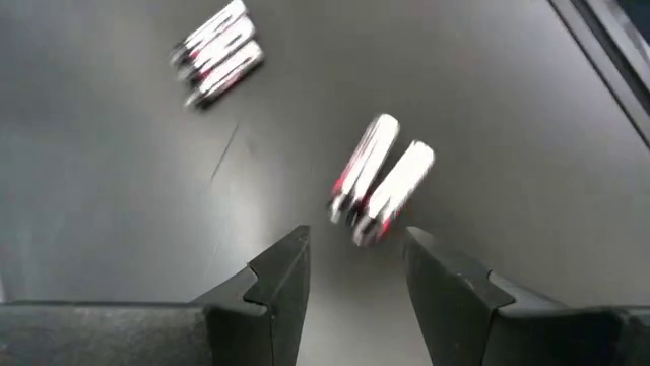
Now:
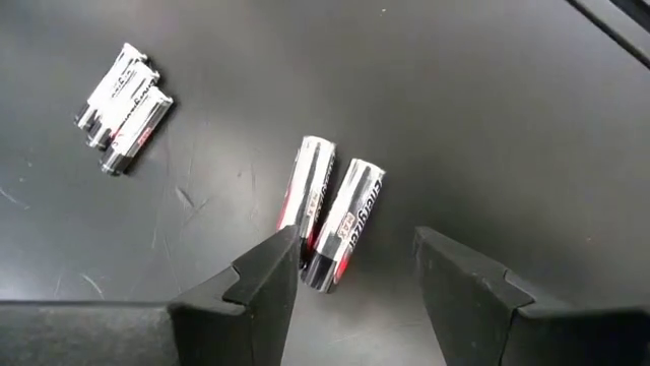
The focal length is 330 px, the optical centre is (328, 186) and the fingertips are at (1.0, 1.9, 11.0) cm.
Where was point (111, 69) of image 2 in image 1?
[214, 17]
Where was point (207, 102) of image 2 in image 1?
[288, 63]
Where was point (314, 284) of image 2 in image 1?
[358, 238]
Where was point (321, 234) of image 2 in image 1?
[372, 200]
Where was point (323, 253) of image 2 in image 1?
[371, 215]
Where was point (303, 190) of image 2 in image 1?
[364, 162]
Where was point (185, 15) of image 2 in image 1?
out of view
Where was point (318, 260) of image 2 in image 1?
[366, 218]
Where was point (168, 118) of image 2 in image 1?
[252, 72]
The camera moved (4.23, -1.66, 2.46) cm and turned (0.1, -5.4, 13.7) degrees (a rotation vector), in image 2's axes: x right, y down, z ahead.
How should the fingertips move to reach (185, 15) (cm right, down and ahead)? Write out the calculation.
Match in image 1: out of view, so can't triangulate
Estimated depth ≈ 15.1 cm
Right of the camera = (x − centre x) × depth ÷ focal length = (185 − 328) × 15.1 ÷ 330 = -6.5 cm
Down from the camera = (y − centre y) × depth ÷ focal length = (15 − 186) × 15.1 ÷ 330 = -7.8 cm
From the fingertips = (right, down, depth) − fingertips = (-6.5, -7.8, 15.1) − (1.0, 1.9, 11.0) = (-7.5, -9.7, 4.1) cm
Would the fingertips close on that exact spot? no
